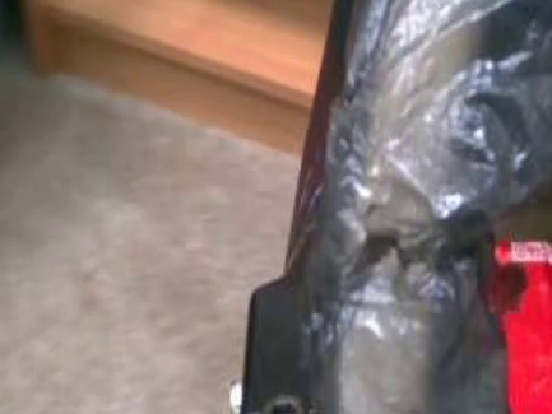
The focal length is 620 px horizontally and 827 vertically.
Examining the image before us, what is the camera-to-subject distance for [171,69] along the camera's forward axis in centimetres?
62.6

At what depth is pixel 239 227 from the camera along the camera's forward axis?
1.877 feet

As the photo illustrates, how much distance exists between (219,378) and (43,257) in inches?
6.54

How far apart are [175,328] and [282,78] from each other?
0.200 metres

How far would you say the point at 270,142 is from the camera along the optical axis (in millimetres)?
631

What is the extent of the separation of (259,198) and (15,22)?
1.006 feet

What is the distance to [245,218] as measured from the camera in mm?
579

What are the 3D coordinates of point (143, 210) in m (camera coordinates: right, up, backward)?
(-0.117, -0.003, -0.570)

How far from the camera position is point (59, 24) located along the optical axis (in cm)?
63.4

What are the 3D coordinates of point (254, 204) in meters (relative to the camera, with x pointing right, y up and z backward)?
(-0.019, 0.001, -0.590)

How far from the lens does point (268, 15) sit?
0.641m

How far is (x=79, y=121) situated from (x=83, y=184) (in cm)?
6.7

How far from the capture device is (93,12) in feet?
2.008

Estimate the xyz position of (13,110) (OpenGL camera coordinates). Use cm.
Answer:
(-25.1, 6.9, -61.5)

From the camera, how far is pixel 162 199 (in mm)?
581

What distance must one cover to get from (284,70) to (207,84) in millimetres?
81

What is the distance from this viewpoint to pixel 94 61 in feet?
2.124

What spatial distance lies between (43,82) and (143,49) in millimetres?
116
